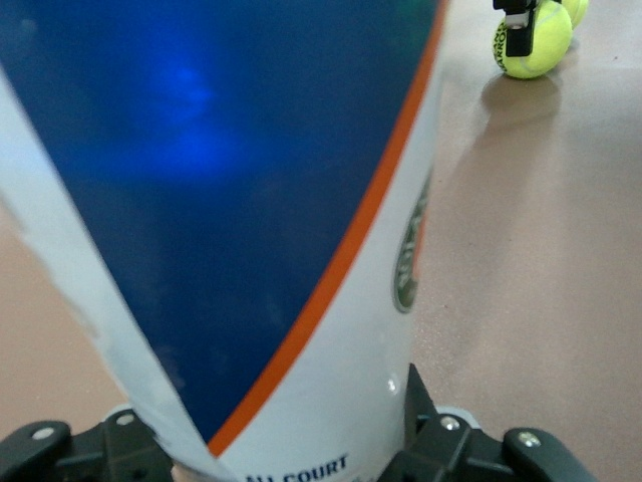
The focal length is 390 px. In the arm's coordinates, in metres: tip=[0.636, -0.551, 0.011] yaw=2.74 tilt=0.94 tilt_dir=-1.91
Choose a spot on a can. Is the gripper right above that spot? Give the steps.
Can: pixel (215, 163)
Spot straight below the gripper: (303, 405)
Offset right in the picture ~ 0.009 m (measured in the arm's xy plane; from this camera angle, the point appears left of the landing spot)
Offset up in the picture ~ -0.033 m (measured in the arm's xy plane; from this camera angle, the point appears above the landing spot)
Picture right, in the arm's axes = (cos(yaw), sin(yaw)) = (cos(2.74), sin(2.74)) = (-0.920, 0.391)
Picture up, in the arm's axes = (-sin(yaw), cos(yaw)) = (-0.391, -0.920)
Move = offset right * picture right + offset up * picture up = 0.009 * (-0.920, 0.391) + (-0.033) * (-0.391, -0.920) = (0.005, 0.034) m
New position = tip + move = (0.636, -0.551) + (0.005, 0.034) = (0.641, -0.517) m
Distance to move = sqrt(0.005**2 + 0.034**2) = 0.034 m
Lined up (within 0.02 m)? 0.034 >= 0.02, so no
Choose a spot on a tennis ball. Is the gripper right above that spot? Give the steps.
Tennis ball: pixel (554, 27)
Spot straight below the gripper: (303, 405)
Offset right in the picture ~ 0.231 m
Offset up in the picture ~ 0.311 m
Picture right, in the arm's axes = (cos(yaw), sin(yaw)) = (cos(2.74), sin(2.74)) = (-0.920, 0.391)
Picture up, in the arm's axes = (-sin(yaw), cos(yaw)) = (-0.391, -0.920)
Move = offset right * picture right + offset up * picture up = 0.231 * (-0.920, 0.391) + 0.311 * (-0.391, -0.920) = (-0.334, -0.196) m
New position = tip + move = (0.636, -0.551) + (-0.334, -0.196) = (0.302, -0.747) m
Distance to move = sqrt((-0.334)**2 + (-0.196)**2) = 0.387 m
Lined up (within 0.02 m)? 0.387 >= 0.02, so no
